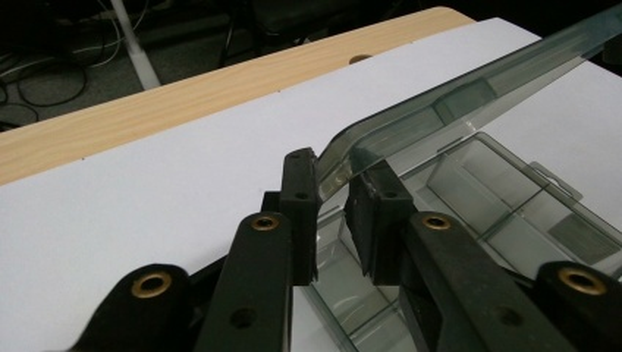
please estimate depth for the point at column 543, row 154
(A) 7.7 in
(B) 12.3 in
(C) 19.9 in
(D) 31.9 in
(B)
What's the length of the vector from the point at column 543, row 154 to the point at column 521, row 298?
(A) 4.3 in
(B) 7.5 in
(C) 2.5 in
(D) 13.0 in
(D)
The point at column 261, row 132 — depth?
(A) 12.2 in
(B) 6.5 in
(A)
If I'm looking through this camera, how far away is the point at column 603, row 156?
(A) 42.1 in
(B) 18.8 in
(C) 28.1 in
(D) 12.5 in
(D)
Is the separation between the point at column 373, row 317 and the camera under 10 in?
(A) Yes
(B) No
(A)
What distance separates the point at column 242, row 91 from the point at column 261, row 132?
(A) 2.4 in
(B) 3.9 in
(B)
